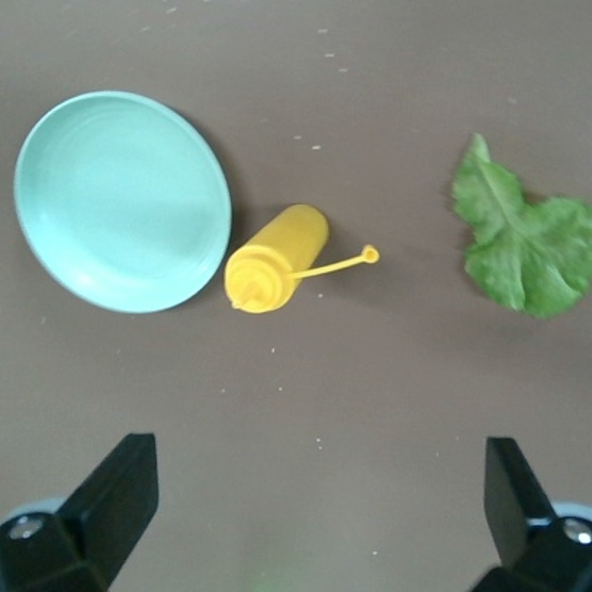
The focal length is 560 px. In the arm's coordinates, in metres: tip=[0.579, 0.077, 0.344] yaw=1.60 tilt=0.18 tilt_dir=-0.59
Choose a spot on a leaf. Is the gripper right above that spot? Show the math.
Leaf: at (534, 245)
Where the gripper would land: (378, 251)
Error right in the picture ≈ 0.126 m
Error up in the picture ≈ -0.026 m
Picture right, in the arm's axes = (cos(yaw), sin(yaw)) = (cos(1.60), sin(1.60)) = (-0.029, 1.000)
Picture up, in the arm's axes = (-sin(yaw), cos(yaw)) = (-1.000, -0.029)
Move = error right × picture right + error up × picture up = 0.126 × (-0.029, 1.000) + (-0.026) × (-1.000, -0.029) = (0.022, 0.127) m
Target = tip + move = (0.579, 0.077) + (0.022, 0.127) = (0.601, 0.204) m
Length of the move = √(0.022² + 0.127²) = 0.129 m
Lined up (within 0.02 m)? 0.129 ≥ 0.02, so no
